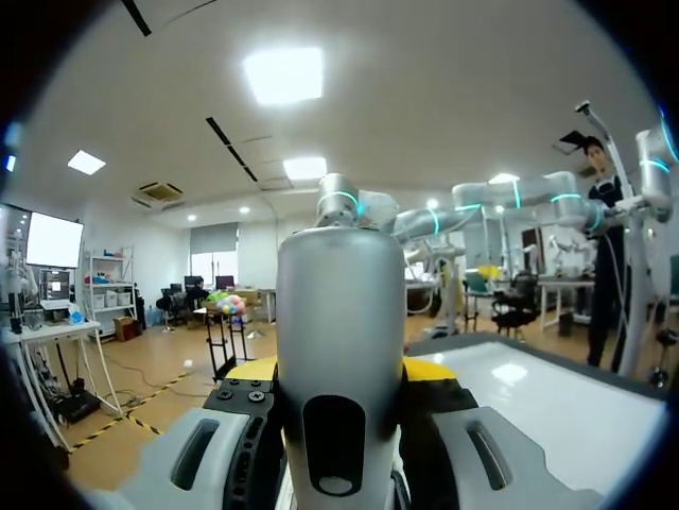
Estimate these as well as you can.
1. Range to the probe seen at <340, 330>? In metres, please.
0.07
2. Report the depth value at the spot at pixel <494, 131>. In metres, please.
2.00
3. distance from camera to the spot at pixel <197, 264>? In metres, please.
4.56
